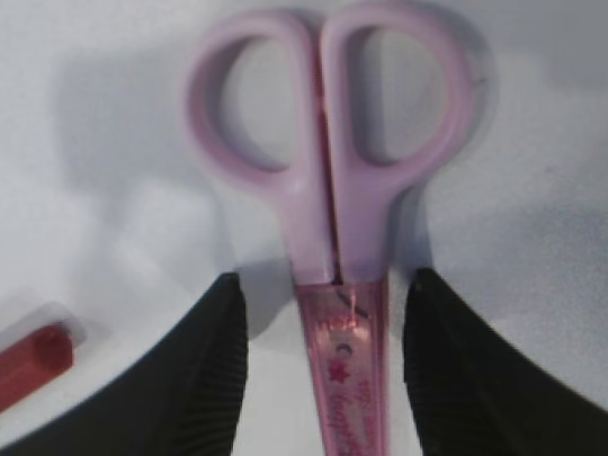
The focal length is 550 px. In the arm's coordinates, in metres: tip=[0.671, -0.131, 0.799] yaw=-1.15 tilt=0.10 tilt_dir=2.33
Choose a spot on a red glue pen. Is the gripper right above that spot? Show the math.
Red glue pen: at (16, 374)
Spot straight below the gripper: (321, 287)
Gap right in the image ≈ -0.066 m
Gap up in the image ≈ -0.018 m
Image right, in the arm's axes = (cos(yaw), sin(yaw)) = (cos(-1.15), sin(-1.15)) = (0.408, -0.913)
Image up, in the arm's axes = (-sin(yaw), cos(yaw)) = (0.913, 0.408)
Move = gap right × image right + gap up × image up = -0.066 × (0.408, -0.913) + (-0.018) × (0.913, 0.408) = (-0.043, 0.053) m
Target = tip + move = (0.671, -0.131) + (-0.043, 0.053) = (0.628, -0.078) m
Distance to move = √((-0.043)² + 0.053²) = 0.068 m
Lined up (within 0.02 m)? 0.068 ≥ 0.02, so no
